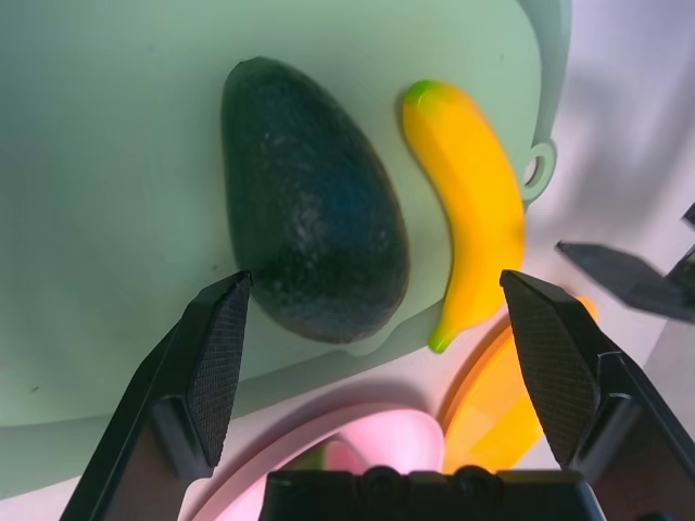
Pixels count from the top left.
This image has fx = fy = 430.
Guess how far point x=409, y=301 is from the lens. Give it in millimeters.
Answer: I'd say 225 millimeters.
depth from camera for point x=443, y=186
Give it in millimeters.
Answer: It's roughly 196 millimeters from the lens.
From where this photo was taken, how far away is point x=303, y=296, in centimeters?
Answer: 12.6 centimeters, roughly.
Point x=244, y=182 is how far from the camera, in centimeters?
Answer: I'd estimate 12.4 centimeters.
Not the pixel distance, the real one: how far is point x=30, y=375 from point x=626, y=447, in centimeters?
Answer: Straight line: 16.1 centimeters.
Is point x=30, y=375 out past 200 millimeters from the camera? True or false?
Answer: false
